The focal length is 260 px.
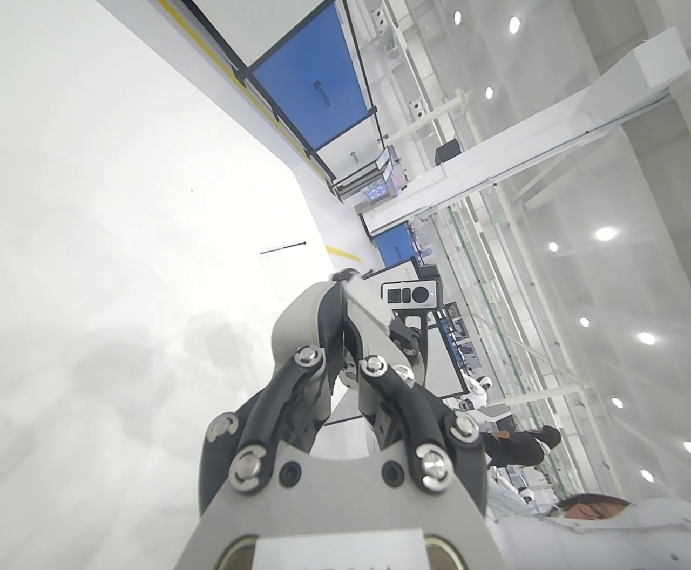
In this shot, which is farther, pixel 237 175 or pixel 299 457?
pixel 237 175

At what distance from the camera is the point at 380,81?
3517 mm

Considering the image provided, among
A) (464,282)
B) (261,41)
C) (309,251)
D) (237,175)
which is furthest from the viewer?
(464,282)

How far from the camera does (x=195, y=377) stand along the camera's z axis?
0.716ft

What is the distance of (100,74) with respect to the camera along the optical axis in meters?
0.236

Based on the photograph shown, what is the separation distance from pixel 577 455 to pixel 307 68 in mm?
6344

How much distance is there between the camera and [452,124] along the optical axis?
12.025ft

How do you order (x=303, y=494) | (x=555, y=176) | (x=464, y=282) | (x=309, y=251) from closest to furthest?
(x=303, y=494)
(x=309, y=251)
(x=555, y=176)
(x=464, y=282)

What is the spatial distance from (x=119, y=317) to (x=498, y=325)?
5116mm

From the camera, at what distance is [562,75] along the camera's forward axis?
89.29 inches

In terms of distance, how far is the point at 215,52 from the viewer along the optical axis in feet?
5.908

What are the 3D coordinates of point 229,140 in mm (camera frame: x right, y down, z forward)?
(-199, -288, 430)

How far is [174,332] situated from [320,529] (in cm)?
22.0

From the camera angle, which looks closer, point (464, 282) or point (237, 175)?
point (237, 175)

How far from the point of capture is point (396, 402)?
7.8 centimetres

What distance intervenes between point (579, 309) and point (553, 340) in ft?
2.494

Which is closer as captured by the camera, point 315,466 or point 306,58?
point 315,466

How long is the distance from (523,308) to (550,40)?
3.426 meters

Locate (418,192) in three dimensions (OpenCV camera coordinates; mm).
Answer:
(1023, -1443, 3228)

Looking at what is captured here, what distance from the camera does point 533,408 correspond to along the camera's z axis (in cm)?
416.5

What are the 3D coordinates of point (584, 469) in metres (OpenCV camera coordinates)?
(3.940, 2.708, 3.766)

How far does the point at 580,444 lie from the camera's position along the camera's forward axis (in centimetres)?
379.1

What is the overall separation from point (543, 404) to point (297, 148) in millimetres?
5354
